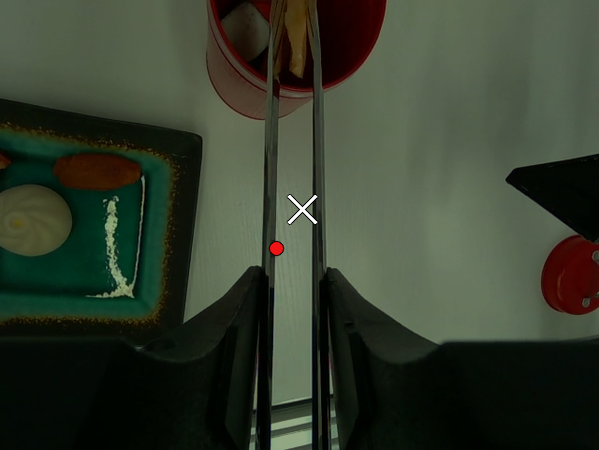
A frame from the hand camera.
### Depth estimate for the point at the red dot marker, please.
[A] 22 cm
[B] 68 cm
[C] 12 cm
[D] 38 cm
[D] 38 cm

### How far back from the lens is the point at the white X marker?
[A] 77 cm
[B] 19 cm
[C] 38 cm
[C] 38 cm

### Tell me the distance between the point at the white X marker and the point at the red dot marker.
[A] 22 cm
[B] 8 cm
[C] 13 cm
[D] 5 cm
[D] 5 cm

